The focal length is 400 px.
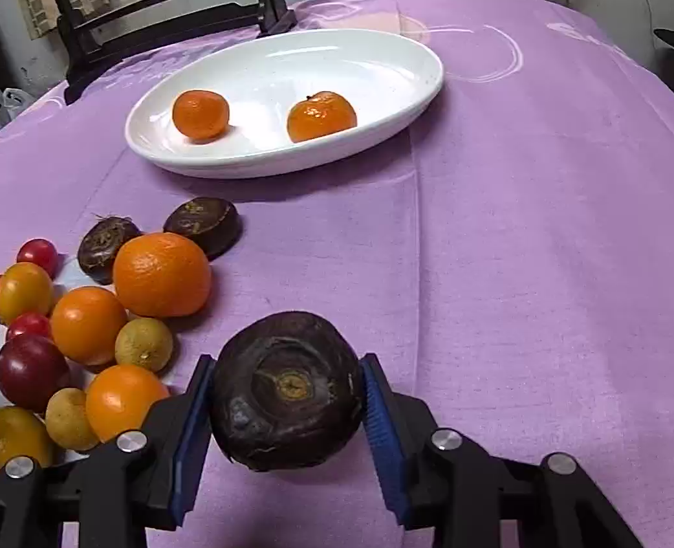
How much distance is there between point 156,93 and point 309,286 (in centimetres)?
26.1

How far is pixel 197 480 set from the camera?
0.264 ft

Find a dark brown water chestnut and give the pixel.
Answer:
(286, 393)

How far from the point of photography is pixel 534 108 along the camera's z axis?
0.248 metres

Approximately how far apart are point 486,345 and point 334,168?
14.4 cm

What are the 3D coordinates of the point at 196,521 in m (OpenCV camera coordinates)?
(-0.047, 0.089, 0.116)

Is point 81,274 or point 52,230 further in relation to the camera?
point 52,230

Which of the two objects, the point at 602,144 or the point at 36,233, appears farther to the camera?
the point at 36,233

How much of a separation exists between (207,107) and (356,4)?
1.217 ft

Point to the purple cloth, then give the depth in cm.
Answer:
(555, 295), 15.4 cm

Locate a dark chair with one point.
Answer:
[167, 17]

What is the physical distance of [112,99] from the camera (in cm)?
39.6

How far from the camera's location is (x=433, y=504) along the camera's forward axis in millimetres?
67

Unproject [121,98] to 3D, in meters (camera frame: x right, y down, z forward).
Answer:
(-0.251, -0.210, 0.390)

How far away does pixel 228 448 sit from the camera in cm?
9.6

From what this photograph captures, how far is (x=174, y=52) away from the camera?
0.484 meters

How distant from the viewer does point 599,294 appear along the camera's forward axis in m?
0.149

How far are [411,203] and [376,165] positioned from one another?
0.138ft

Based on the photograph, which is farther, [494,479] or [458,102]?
[458,102]

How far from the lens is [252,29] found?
0.504 metres
